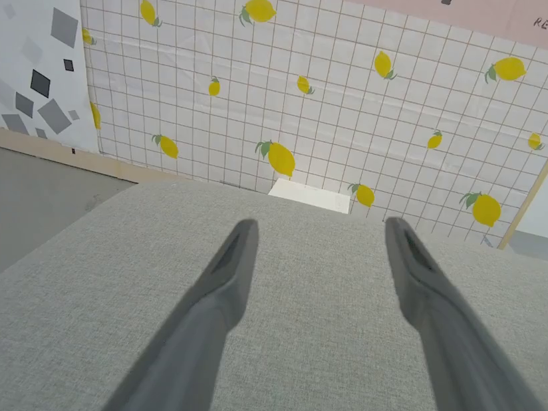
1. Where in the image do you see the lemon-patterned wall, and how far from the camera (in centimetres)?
(x=317, y=97), 84.1 centimeters
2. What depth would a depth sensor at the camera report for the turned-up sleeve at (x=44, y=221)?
I can't find the turned-up sleeve in this picture.
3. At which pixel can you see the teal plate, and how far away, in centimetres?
The camera can't see the teal plate from here.
